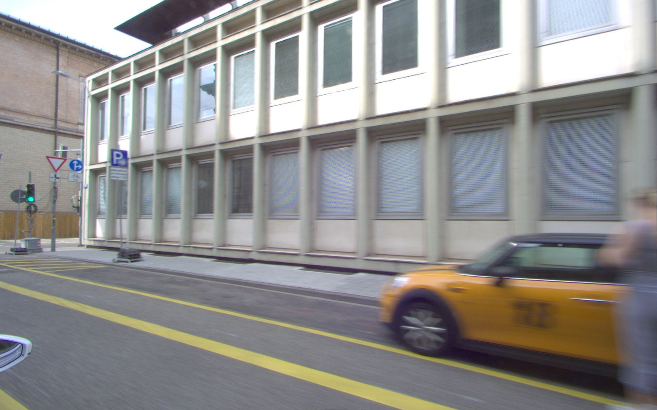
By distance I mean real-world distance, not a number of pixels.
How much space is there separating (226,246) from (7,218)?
2432 cm

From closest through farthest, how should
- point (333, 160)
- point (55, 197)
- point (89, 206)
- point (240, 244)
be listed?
1. point (333, 160)
2. point (240, 244)
3. point (89, 206)
4. point (55, 197)

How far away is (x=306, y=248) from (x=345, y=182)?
225 cm

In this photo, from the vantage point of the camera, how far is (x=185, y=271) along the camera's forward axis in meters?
9.58

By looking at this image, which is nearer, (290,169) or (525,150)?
(525,150)

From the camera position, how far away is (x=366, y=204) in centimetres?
926

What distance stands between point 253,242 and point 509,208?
7952 millimetres

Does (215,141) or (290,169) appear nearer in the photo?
(290,169)

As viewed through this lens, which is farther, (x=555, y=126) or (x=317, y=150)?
(x=317, y=150)

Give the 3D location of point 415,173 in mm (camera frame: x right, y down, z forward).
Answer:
(2280, -956, 8843)

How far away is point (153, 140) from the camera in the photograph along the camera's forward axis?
15.1 metres

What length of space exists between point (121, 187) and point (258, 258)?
996cm

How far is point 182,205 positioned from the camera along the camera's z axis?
13.3 meters

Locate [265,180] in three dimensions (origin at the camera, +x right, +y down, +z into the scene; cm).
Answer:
(-217, -101, 1148)

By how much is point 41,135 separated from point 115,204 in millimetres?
22588

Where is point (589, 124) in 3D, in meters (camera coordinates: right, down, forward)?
(5.43, -1.73, 6.99)

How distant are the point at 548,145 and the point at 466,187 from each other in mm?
1875

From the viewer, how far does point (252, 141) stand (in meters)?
11.4

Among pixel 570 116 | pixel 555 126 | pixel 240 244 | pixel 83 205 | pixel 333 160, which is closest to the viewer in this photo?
pixel 570 116

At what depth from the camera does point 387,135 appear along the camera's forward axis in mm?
9269

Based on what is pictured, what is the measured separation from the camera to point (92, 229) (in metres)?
17.4

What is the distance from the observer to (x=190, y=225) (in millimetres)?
13416

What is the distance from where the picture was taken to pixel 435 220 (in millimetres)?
8169
